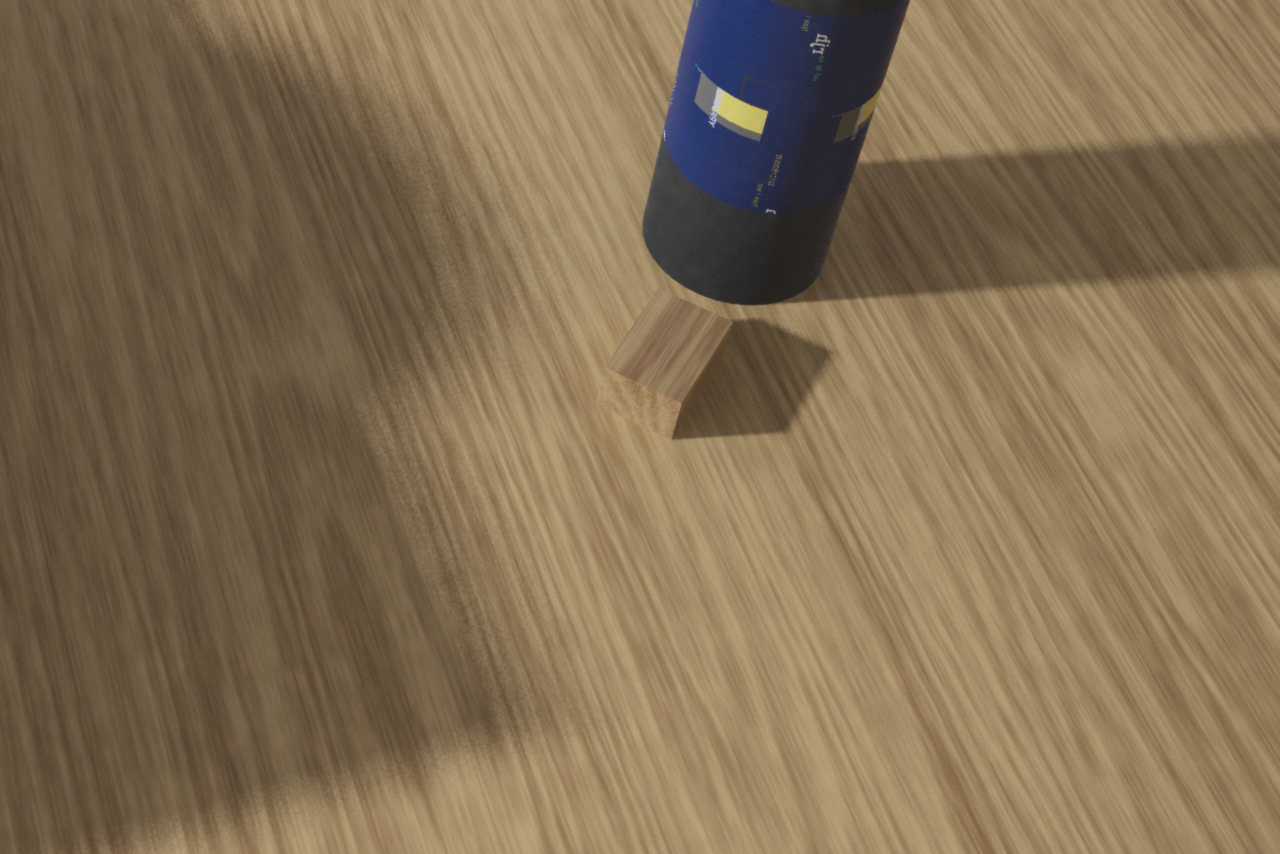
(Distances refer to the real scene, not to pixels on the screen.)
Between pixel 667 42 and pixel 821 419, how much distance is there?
0.173 m

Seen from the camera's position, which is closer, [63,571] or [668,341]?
[63,571]

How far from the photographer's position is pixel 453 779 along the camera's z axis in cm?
55.7

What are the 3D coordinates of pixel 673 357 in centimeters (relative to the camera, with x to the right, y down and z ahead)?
(1.0, -2.0, 64.3)

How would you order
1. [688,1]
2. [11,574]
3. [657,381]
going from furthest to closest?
[688,1] → [657,381] → [11,574]

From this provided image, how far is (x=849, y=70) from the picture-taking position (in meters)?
0.618

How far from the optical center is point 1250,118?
2.593 ft

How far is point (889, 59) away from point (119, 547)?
0.256 meters

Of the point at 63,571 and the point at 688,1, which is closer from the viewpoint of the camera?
the point at 63,571

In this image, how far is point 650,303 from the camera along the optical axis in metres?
0.656

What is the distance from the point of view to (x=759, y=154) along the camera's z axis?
25.13 inches

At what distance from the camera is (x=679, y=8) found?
0.776 metres

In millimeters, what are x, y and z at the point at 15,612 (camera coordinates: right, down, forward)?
(-162, 48, 568)

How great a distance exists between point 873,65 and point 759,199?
0.179 feet

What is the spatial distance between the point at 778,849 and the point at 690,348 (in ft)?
0.519

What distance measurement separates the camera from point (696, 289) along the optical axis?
2.245 feet

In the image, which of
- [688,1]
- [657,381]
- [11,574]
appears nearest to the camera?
[11,574]

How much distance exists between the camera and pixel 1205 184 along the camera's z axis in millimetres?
762

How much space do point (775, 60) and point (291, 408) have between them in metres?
0.169

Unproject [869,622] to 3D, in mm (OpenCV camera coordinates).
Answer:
(64, 55, 612)

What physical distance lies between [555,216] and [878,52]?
0.128 m

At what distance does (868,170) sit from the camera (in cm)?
73.7
